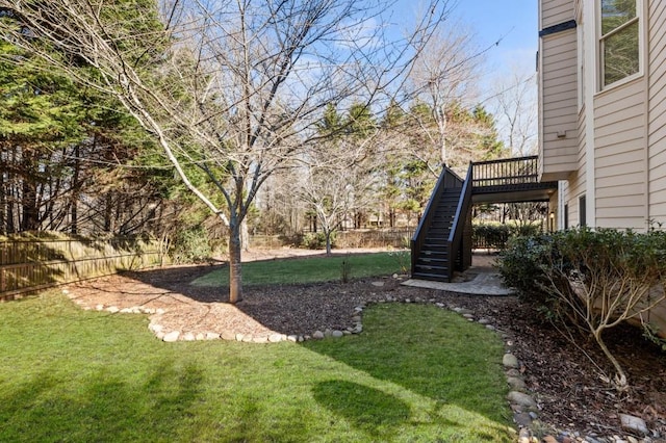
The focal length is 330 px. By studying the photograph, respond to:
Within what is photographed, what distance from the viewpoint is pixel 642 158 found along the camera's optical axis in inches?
162

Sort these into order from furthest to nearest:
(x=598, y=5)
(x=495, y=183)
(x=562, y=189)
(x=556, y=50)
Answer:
(x=495, y=183), (x=562, y=189), (x=556, y=50), (x=598, y=5)

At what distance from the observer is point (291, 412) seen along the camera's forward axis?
98.5 inches

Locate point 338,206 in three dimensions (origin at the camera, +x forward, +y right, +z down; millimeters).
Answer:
(15375, 269, -708)

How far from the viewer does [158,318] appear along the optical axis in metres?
4.88

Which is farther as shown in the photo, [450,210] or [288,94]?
[450,210]

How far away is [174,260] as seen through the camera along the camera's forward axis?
40.3 ft

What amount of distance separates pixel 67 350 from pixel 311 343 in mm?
2742

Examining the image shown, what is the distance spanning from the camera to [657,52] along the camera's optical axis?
12.3 ft

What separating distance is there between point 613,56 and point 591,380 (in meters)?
4.46

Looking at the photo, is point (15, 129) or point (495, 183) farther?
point (495, 183)

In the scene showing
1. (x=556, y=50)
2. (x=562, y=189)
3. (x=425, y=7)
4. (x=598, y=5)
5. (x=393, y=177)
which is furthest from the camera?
(x=393, y=177)

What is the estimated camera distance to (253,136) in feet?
15.6

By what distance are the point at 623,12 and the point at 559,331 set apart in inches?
173

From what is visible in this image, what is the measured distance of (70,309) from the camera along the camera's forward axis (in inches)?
221

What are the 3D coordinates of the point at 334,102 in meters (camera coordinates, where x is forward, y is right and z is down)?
(4.23, 0.02, -1.54)

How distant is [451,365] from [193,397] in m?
2.42

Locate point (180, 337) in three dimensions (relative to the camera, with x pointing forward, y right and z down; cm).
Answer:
(409, -191, 145)

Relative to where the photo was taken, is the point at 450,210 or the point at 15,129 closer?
the point at 15,129

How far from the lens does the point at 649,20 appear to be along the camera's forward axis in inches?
154

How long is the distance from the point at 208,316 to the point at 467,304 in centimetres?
422

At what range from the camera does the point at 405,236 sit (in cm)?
1931

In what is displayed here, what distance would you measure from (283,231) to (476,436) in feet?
70.4
